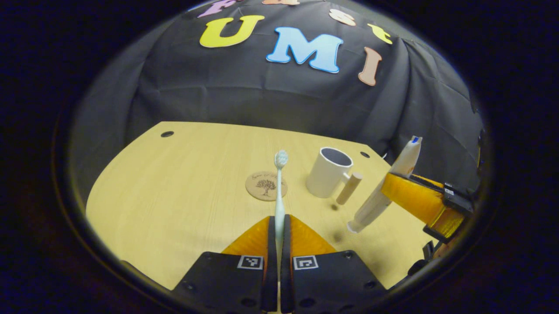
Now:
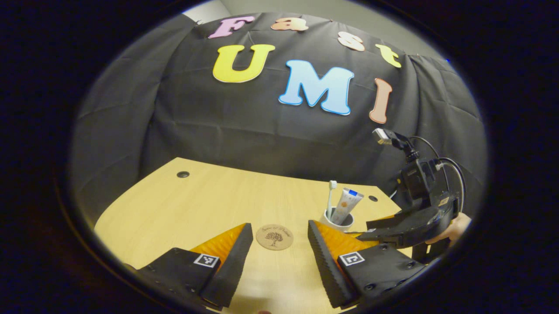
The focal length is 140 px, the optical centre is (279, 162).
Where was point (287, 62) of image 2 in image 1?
[276, 28]
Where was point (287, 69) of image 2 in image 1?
[275, 34]
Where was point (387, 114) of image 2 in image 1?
[376, 78]
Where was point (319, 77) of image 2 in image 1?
[308, 41]
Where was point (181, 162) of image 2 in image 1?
[166, 124]
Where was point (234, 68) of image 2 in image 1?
[221, 35]
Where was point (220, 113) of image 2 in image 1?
[206, 74]
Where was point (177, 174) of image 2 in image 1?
[161, 135]
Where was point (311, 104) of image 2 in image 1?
[299, 61]
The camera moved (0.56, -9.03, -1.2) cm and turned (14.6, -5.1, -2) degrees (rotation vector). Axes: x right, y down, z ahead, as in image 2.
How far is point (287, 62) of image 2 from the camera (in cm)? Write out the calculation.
In image 1: (276, 28)
Lens distortion: too large to triangulate
Depth ≈ 61.9 cm
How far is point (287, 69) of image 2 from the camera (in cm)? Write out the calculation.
In image 1: (275, 34)
Lens distortion: too large to triangulate
Depth ≈ 63.8 cm
